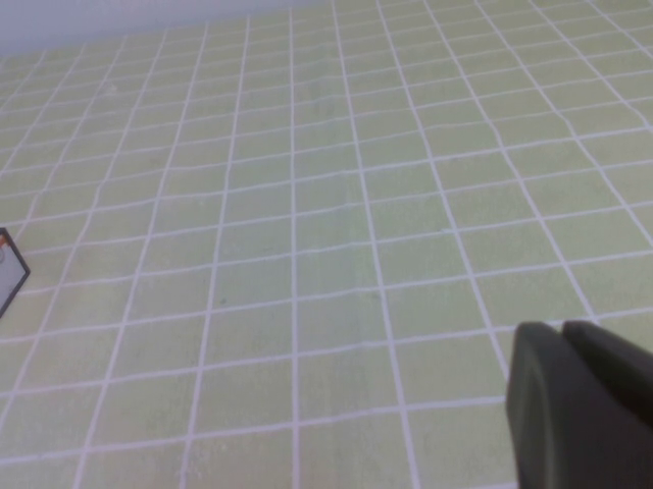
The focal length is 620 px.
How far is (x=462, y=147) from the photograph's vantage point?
46.1cm

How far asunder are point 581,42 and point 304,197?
31.3 cm

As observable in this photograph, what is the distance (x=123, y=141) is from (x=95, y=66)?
197mm

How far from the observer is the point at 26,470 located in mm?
300

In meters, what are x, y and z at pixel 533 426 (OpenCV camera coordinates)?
(0.035, 0.028, 0.104)

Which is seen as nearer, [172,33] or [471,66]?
[471,66]

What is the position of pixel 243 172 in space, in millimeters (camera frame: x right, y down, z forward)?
(-63, -66, 478)

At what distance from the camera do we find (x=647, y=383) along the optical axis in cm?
9.0

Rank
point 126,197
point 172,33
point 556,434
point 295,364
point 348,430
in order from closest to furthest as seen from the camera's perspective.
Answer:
point 556,434 → point 348,430 → point 295,364 → point 126,197 → point 172,33

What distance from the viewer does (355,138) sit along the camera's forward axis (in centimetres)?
49.4

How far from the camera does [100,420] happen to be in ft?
1.039

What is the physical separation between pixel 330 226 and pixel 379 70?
233mm

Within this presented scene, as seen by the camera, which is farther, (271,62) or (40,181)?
(271,62)

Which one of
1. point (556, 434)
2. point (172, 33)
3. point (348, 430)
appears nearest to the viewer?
point (556, 434)

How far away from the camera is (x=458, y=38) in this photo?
23.96 inches

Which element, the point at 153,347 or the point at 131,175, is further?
the point at 131,175

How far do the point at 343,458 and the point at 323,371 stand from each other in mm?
52

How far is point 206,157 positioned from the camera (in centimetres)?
50.3

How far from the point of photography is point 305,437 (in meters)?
0.292

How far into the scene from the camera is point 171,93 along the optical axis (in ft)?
1.994

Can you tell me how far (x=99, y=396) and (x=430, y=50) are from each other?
440 mm

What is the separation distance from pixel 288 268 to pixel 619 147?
0.247 m

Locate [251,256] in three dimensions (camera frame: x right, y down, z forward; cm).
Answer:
(-4.7, -0.1, 40.0)
